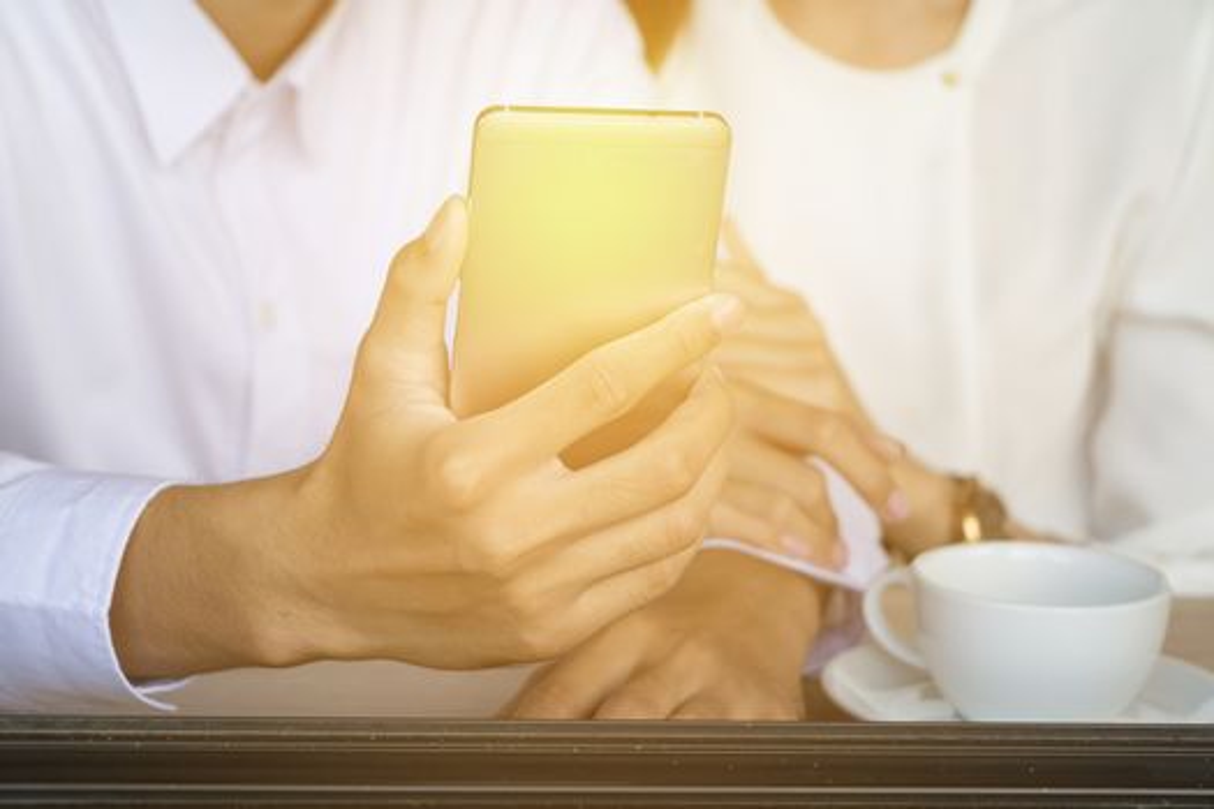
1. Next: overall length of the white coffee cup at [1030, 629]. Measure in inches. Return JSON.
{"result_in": 4.0}
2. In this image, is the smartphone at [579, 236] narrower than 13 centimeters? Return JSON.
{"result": true}
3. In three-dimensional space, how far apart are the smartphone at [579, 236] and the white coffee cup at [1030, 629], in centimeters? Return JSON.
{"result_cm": 20.3}
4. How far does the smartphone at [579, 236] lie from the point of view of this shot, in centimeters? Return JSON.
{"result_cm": 75.8}
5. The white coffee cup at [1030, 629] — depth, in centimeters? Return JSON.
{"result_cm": 78.0}
